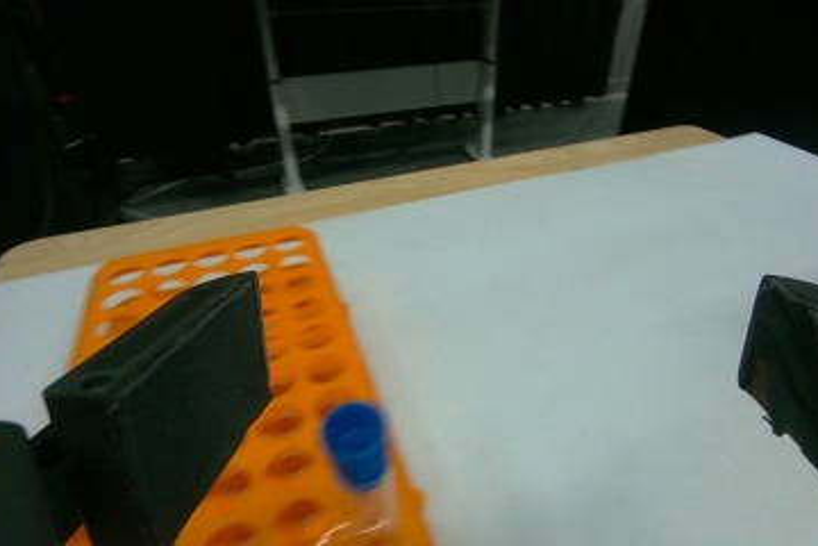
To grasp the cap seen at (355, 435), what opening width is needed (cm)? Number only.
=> 1.4
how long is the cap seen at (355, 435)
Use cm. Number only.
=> 2.1
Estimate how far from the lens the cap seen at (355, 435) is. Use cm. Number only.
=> 12.0
